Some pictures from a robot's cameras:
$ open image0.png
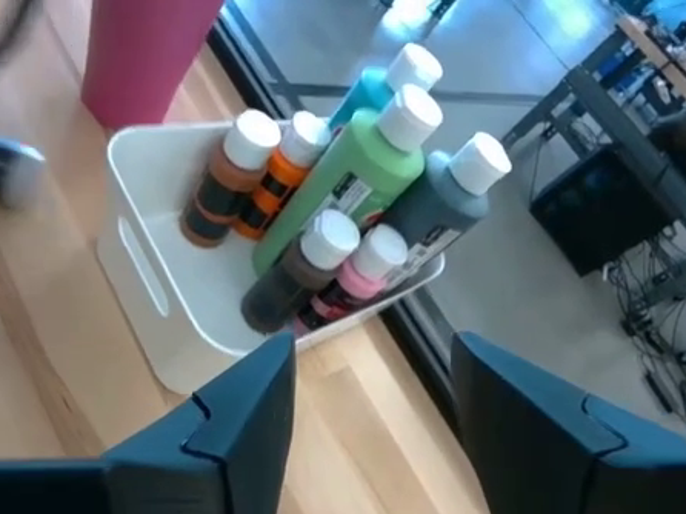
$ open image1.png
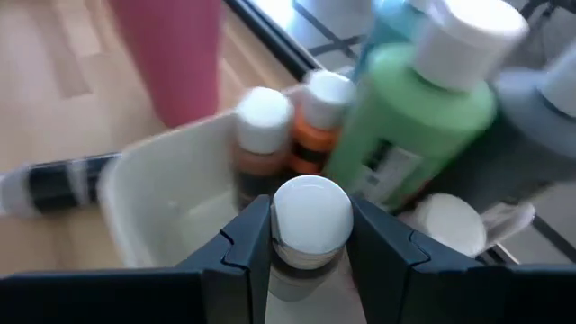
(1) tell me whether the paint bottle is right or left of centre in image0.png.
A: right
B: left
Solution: B
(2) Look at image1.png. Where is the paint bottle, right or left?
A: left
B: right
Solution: B
